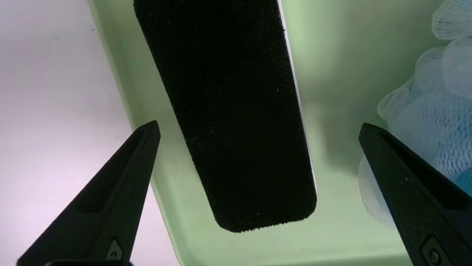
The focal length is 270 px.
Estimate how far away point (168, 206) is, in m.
0.179
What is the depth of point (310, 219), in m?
0.179
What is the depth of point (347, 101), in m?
0.147
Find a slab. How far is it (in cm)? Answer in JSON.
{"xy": [226, 108], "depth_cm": 12.0}
